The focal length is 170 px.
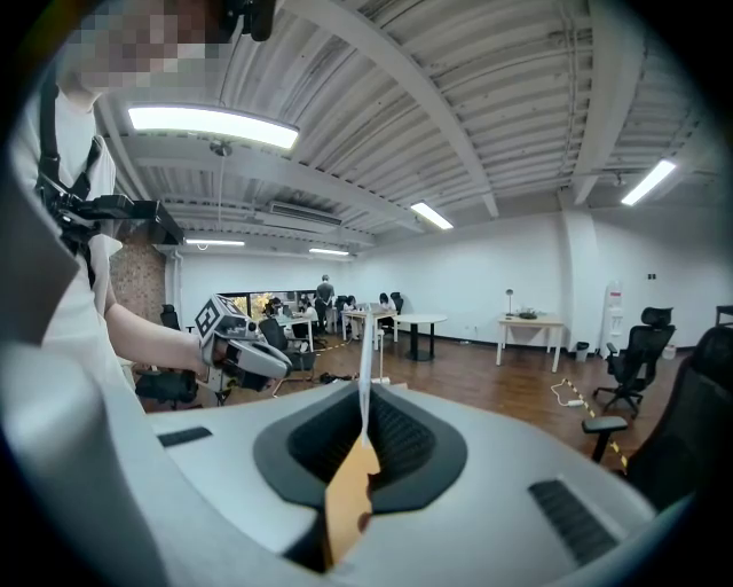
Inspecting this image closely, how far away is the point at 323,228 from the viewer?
356.9 cm

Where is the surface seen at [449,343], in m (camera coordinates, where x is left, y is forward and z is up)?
(-1.924, 3.627, -1.198)

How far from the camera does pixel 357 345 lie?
402.0 centimetres

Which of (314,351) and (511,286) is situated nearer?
(511,286)

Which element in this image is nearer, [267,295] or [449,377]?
[449,377]

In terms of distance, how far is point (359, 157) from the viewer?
75.19 inches

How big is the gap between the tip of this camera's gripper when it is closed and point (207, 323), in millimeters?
267

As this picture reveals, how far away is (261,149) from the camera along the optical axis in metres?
1.524

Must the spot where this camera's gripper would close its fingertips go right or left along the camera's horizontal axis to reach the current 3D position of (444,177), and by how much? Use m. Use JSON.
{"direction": "right", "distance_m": 1.243}

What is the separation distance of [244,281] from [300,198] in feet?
10.559

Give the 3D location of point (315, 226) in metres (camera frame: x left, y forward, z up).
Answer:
(1.035, 3.389, 1.342)

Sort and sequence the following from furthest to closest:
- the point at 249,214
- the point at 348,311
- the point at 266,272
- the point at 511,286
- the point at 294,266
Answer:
the point at 294,266
the point at 266,272
the point at 348,311
the point at 511,286
the point at 249,214

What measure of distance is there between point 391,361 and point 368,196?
2.950 m

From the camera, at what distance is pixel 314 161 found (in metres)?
1.885

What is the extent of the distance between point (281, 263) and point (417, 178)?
4.563m

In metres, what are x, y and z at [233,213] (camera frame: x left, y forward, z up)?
(2.265, 2.384, 1.322)

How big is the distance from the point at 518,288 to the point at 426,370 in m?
2.393

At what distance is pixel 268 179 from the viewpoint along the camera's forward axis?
171.5 centimetres

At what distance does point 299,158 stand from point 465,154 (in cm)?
198.1

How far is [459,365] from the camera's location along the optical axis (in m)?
2.546

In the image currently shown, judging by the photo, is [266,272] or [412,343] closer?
[412,343]

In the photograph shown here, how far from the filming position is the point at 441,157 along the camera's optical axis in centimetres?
183.7

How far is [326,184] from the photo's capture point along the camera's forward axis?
220.5 centimetres

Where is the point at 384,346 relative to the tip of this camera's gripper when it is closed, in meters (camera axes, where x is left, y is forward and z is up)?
(-0.440, 3.723, -1.226)

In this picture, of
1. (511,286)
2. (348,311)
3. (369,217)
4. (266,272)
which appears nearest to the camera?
(511,286)

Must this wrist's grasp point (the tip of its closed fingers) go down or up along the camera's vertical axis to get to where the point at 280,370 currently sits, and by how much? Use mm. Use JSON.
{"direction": "down", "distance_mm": 64}

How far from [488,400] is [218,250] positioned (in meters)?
6.076
